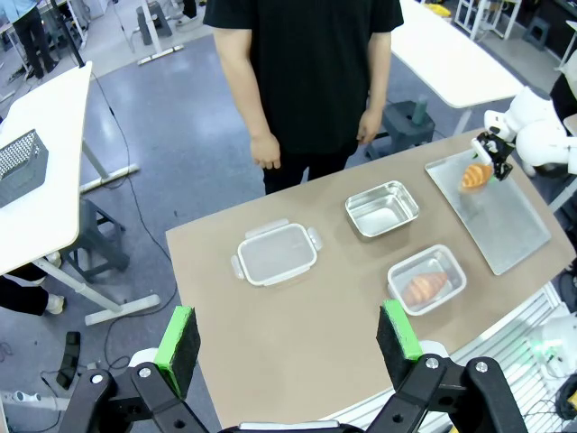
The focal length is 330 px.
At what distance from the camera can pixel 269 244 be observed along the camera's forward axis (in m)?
0.847

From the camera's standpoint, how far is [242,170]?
82.50 inches

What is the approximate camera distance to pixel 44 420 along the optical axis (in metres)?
1.277

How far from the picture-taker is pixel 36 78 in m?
3.103

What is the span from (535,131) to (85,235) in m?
1.851

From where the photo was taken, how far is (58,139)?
1110 millimetres

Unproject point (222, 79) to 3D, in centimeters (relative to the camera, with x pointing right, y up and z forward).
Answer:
(-57.1, 122.4, 261.5)

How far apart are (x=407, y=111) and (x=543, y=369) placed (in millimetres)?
1525

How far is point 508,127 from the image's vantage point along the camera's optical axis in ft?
2.286

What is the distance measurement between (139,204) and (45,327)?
1039 millimetres

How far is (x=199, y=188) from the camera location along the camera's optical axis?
2038 mm

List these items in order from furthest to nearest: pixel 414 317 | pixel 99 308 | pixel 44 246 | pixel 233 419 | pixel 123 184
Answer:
pixel 123 184
pixel 99 308
pixel 44 246
pixel 414 317
pixel 233 419

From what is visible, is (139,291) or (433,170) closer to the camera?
(433,170)

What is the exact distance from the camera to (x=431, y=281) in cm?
77.6

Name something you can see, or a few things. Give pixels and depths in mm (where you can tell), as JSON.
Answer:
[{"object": "bread", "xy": [474, 176], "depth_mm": 902}, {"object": "loose clear lid", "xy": [275, 254]}, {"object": "open steel container", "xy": [381, 208], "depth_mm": 901}]

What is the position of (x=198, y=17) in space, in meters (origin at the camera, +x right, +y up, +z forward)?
(-1.093, 2.490, 3.359)

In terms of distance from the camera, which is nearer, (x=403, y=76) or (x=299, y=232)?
(x=299, y=232)

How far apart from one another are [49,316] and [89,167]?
1.166 metres
